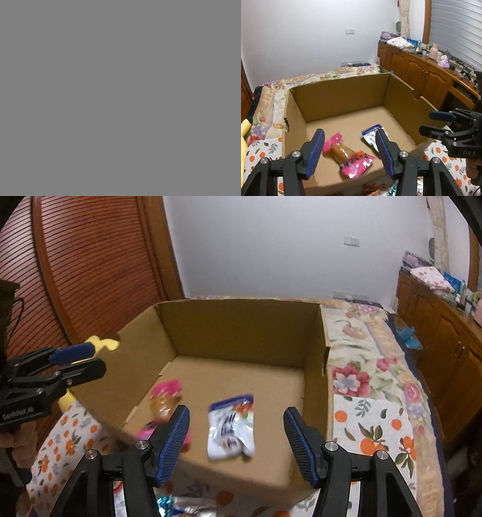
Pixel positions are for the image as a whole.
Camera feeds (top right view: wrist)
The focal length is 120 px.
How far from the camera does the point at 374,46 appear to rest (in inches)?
83.40

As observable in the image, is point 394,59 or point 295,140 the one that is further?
point 394,59

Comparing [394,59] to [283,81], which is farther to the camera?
[394,59]

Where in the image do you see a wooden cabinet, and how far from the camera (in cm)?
[417, 70], 144.1 cm

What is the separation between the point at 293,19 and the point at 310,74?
1026 mm

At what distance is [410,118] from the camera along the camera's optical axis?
302 millimetres

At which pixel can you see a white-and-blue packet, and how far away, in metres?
(371, 134), 0.290 metres

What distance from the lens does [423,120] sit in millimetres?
261

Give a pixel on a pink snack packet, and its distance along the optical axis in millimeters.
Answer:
(349, 157), 222 millimeters

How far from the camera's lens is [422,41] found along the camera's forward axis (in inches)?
62.68

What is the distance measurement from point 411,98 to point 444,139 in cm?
18.3

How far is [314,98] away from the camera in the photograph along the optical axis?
29.0cm

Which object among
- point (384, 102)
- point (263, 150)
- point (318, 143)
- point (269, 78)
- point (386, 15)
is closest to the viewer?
point (318, 143)

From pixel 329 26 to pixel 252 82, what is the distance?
5.519 feet

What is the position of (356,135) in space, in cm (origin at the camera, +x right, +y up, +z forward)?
(-1.2, -10.1, 30.3)

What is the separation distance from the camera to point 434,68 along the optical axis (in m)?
1.174

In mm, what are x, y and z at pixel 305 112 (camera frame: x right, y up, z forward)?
(-159, -41, 298)

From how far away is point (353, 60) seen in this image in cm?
211.7

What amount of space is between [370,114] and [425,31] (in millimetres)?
1884

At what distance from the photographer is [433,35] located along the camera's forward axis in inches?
55.76

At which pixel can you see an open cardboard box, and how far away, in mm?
(340,91), 315 mm
